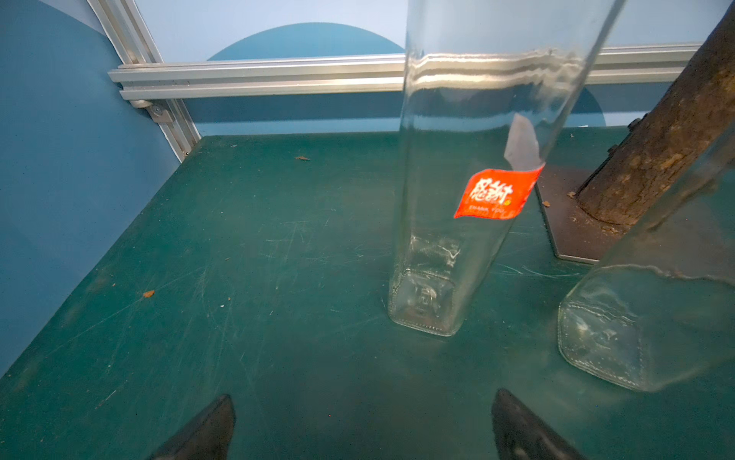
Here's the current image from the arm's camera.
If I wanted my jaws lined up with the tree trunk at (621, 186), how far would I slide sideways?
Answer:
22 cm right
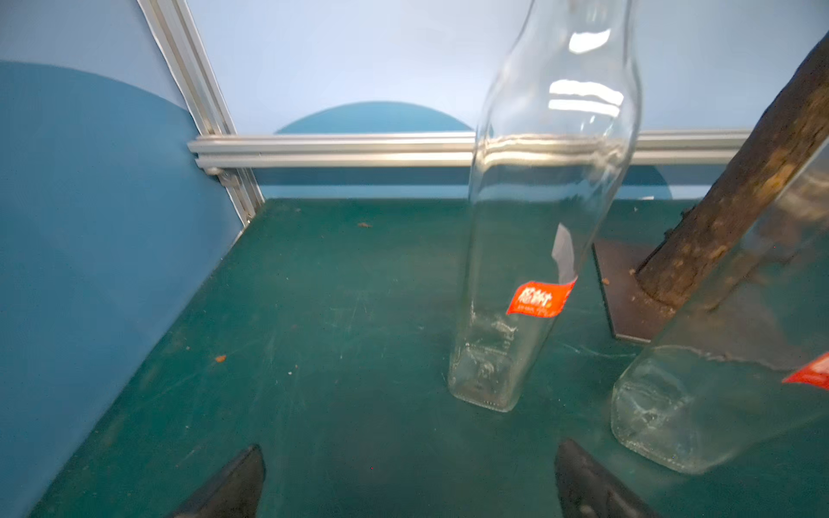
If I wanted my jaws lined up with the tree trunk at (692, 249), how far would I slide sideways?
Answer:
24 cm right
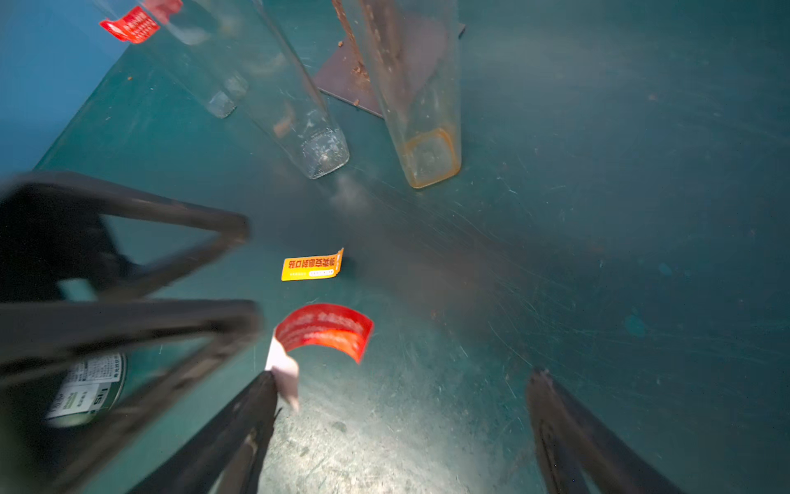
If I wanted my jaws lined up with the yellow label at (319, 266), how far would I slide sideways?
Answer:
8 cm left
